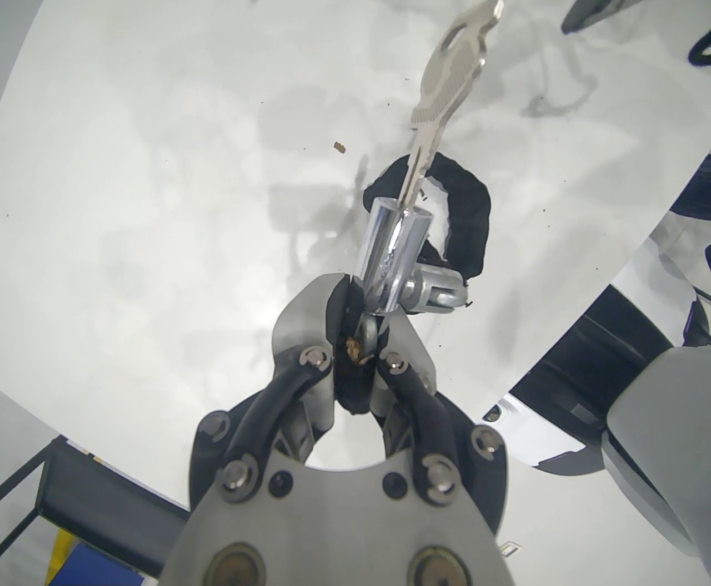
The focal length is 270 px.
Q: Please estimate how far the surface at <218, 279> lies from the surface at <422, 428>.
a. 24.6 centimeters
b. 37.2 centimeters
A: a
Q: the surface at <422, 428> or the surface at <218, 279> nearer to camera
a. the surface at <218, 279>
b. the surface at <422, 428>
A: b
Q: What distance is the surface at <278, 9> from the camera at?
a. 4.5 centimeters
b. 20.1 centimeters
c. 7.5 centimeters
d. 12.2 centimeters
A: b
Q: Along the viewing direction, how far away is the surface at <179, 74>?
a. 21.5 centimeters
b. 14.6 centimeters
A: a
Q: Compute the depth of the surface at <429, 405> in camera coordinates.
a. 4.5 centimeters
b. 7.4 centimeters
A: b
Q: What's the camera's distance to the surface at <520, 363>?
a. 12.0 centimeters
b. 27.3 centimeters
c. 18.1 centimeters
d. 41.2 centimeters
A: b
Q: Give me the depth of the surface at <506, 476>.
a. 6.1 centimeters
b. 3.3 centimeters
c. 11.4 centimeters
A: a
